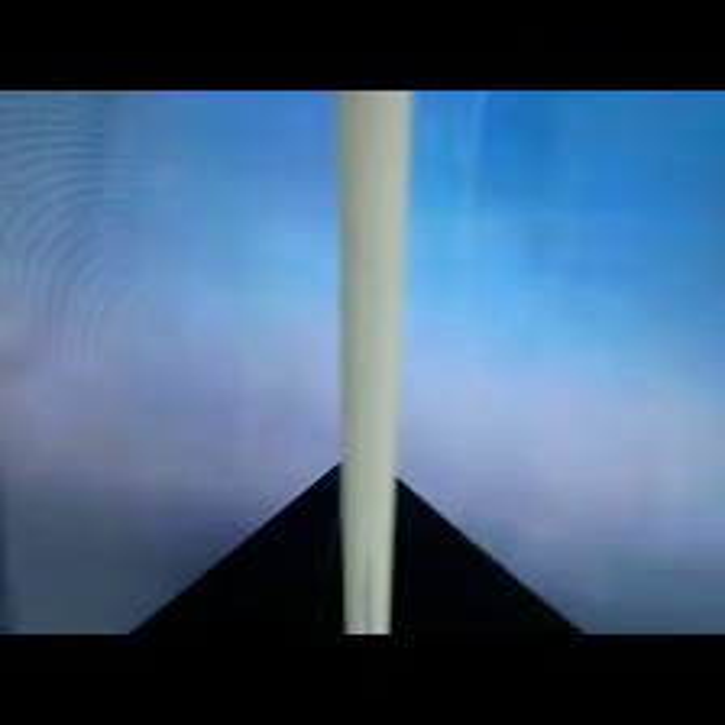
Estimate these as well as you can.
From where the picture was taken, the spot at pixel (89, 331) is about 0.211 m away.
From where the picture was taken, the spot at pixel (92, 315) is about 0.209 m away.
From where the picture was taken, the spot at pixel (156, 509) is about 0.220 m away.
